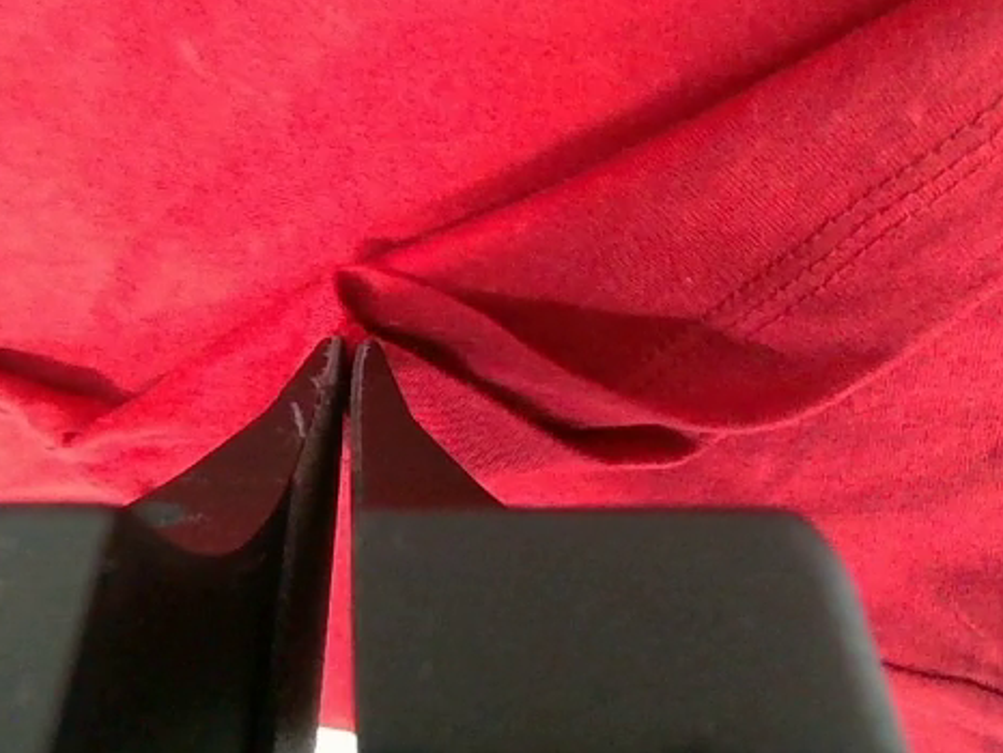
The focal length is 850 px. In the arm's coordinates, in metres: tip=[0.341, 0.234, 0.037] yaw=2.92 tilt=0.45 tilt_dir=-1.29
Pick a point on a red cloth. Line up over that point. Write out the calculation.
Red cloth: pixel (610, 76)
Where the gripper would land: (368, 322)
Offset right in the picture ≈ 0.039 m
Offset up in the picture ≈ 0.048 m
Picture right, in the arm's axes = (cos(yaw), sin(yaw)) = (cos(2.92), sin(2.92)) = (-0.976, 0.220)
Picture up, in the arm's axes = (-sin(yaw), cos(yaw)) = (-0.220, -0.976)
Move = offset right × picture right + offset up × picture up = 0.039 × (-0.976, 0.220) + 0.048 × (-0.220, -0.976) = (-0.049, -0.038) m
Target = tip + move = (0.341, 0.234) + (-0.049, -0.038) = (0.292, 0.196) m
Length of the move = √((-0.049)² + (-0.038)²) = 0.062 m
Lined up before the move (within 0.02 m)? 0.062 ≥ 0.02, so no
